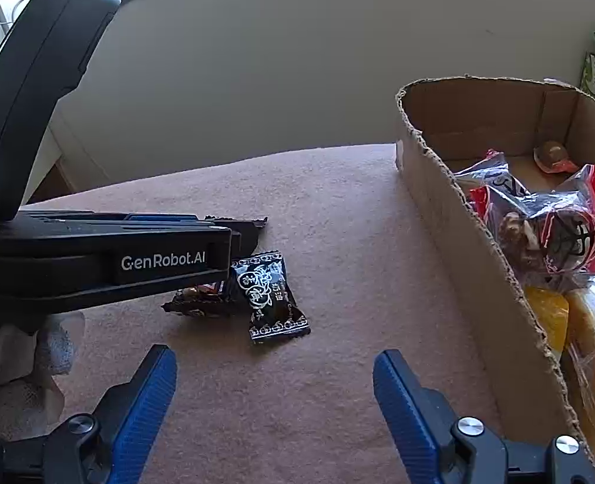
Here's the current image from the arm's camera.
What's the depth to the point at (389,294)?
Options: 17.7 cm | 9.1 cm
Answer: 17.7 cm
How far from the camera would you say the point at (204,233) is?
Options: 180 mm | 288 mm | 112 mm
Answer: 112 mm
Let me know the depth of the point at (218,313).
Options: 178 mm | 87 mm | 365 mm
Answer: 178 mm
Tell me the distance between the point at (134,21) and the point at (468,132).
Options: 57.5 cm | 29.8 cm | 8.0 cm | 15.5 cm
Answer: 57.5 cm
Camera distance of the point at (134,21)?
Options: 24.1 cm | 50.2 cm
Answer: 50.2 cm
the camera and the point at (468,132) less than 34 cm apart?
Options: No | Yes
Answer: Yes
